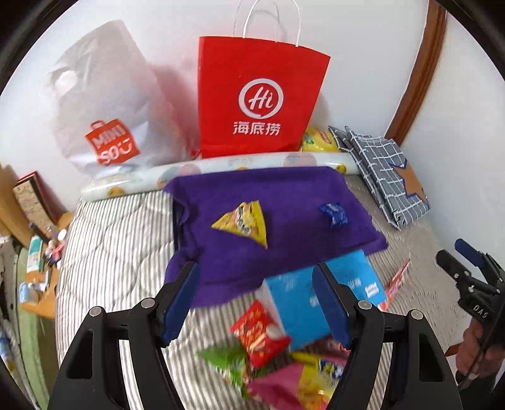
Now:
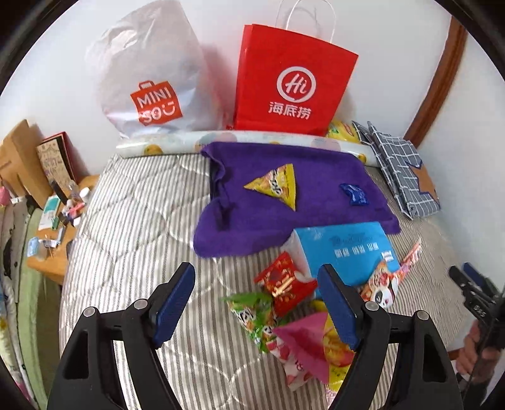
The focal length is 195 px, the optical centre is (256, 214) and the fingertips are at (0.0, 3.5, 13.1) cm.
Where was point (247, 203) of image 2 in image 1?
[215, 246]
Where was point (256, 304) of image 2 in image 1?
[230, 363]
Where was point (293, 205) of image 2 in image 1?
[264, 242]
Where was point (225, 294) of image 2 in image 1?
[202, 346]
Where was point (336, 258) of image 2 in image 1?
[312, 307]
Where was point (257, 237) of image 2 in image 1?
[228, 285]
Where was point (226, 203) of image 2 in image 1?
[193, 250]
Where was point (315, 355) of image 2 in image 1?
[294, 403]
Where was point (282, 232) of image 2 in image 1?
[255, 277]
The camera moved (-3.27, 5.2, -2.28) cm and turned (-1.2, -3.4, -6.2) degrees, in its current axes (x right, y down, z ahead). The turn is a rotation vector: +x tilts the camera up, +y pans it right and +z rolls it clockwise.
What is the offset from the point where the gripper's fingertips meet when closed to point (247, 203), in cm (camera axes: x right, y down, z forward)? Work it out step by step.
In image 1: (215, 246)
Lens distortion: small
Corrected for the turn = (215, 246) rotated by (1.2, 3.4, 6.2) degrees = (224, 238)
Shift in y = 238 − 203 = 35 px
Pixels from centre = 238 − 214 = 24 px
Depth = (focal length × move down − pixels from centre × move ahead) ÷ shift = (195 × 5.2 − 24 × (-2.28)) ÷ 35 = (1014 − (-54.72)) ÷ 35 = 1068.72 ÷ 35 = 30.5 cm
Right of the camera = (x − centre x) × depth ÷ focal length = (247 − 256) × 30.5 ÷ 195 = -1.4 cm
Down from the camera = (y − centre y) × depth ÷ focal length = (203 − 214) × 30.5 ÷ 195 = -1.7 cm
Offset = (right, down, depth) − fingertips = (-1.4, -1.7, 30.5) − (0.0, 3.5, 13.1) = (-1.4, -5.2, 17.4) cm
Between the fingers? no
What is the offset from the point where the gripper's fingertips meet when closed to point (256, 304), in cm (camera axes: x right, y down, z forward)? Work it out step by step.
In image 1: (230, 363)
Lens distortion: too large to triangulate
Depth ≈ 17.8 cm
Right of the camera ≈ 0.1 cm
Down from the camera ≈ 8.9 cm
Offset = (right, down, depth) − fingertips = (0.1, 8.9, 17.8) − (0.0, 3.5, 13.1) = (0.1, 5.4, 4.7) cm
Between the fingers? no
